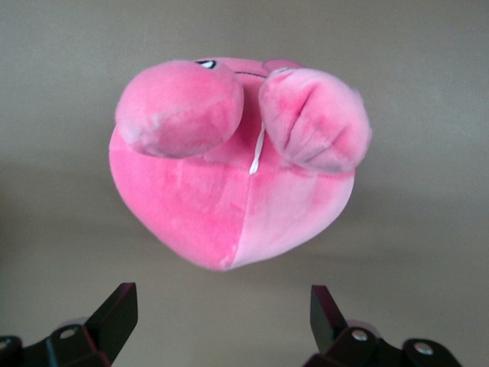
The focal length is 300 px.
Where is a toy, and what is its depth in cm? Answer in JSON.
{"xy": [237, 153], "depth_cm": 15.3}
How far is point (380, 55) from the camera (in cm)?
28.0
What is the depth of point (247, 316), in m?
0.331
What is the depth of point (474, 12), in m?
0.274
